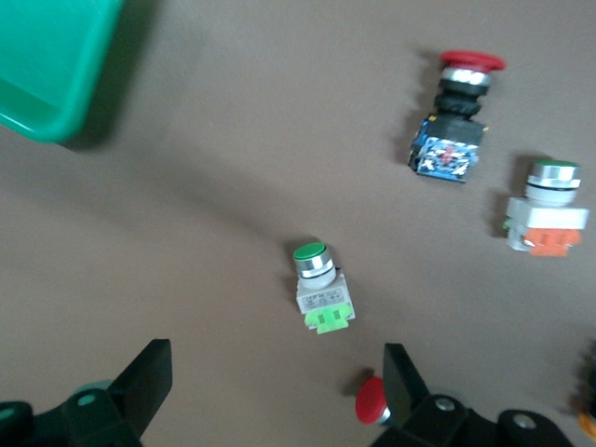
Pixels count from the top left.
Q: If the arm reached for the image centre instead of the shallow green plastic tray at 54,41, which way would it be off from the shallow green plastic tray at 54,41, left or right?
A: right
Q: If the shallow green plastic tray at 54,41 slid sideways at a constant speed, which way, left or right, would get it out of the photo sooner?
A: left
